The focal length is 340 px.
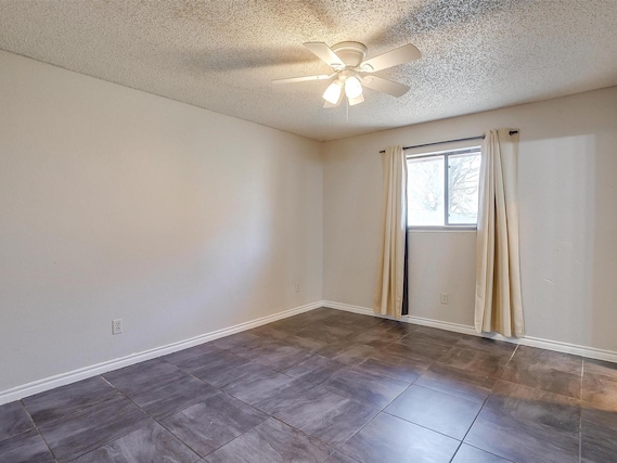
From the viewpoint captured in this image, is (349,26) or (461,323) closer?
(349,26)

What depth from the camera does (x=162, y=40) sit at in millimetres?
2126

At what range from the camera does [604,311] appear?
2.96 m

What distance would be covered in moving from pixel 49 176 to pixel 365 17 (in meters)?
2.40

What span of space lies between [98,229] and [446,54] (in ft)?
9.52

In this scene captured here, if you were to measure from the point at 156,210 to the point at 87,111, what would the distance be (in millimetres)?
931

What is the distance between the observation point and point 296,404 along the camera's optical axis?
7.28ft

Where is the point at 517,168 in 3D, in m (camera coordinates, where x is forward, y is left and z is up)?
(3.33, -2.05, 0.62)

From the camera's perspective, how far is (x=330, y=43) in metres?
2.16

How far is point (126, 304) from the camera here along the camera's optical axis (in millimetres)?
2795

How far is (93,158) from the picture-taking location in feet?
8.55

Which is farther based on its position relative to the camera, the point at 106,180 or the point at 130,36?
the point at 106,180

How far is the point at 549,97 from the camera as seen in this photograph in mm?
3122

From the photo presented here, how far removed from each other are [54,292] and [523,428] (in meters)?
3.21

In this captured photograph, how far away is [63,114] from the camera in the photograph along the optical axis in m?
2.45

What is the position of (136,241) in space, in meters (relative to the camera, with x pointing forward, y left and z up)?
(2.86, 1.49, -0.08)

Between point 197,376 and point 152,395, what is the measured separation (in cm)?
36

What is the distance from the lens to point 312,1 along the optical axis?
5.73 ft

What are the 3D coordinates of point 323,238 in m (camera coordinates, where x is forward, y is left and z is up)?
(4.87, -0.21, -0.09)

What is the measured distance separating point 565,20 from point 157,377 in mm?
3581

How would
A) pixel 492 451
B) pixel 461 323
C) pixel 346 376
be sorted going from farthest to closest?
pixel 461 323
pixel 346 376
pixel 492 451

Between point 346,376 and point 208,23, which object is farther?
point 346,376

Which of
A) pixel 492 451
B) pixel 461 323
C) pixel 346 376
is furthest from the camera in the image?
pixel 461 323
